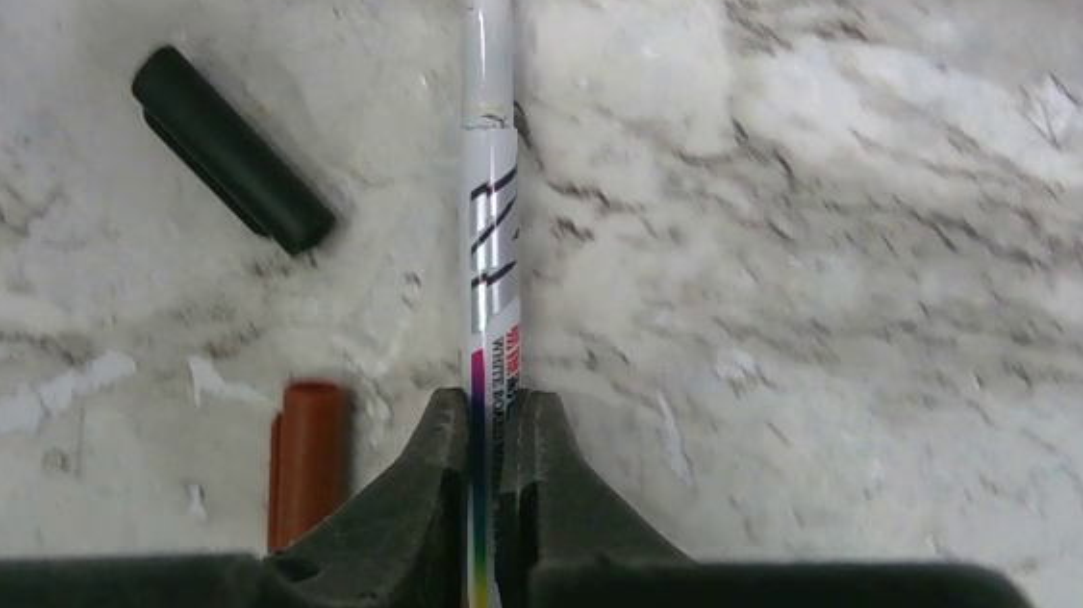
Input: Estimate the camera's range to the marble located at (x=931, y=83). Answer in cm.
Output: 14.0
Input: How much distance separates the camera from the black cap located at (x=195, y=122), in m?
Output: 0.144
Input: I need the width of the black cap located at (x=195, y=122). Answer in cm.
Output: 1.2
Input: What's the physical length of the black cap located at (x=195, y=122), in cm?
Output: 4.2
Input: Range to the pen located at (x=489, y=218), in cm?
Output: 14.3
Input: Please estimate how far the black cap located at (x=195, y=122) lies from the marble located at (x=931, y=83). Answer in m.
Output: 0.126
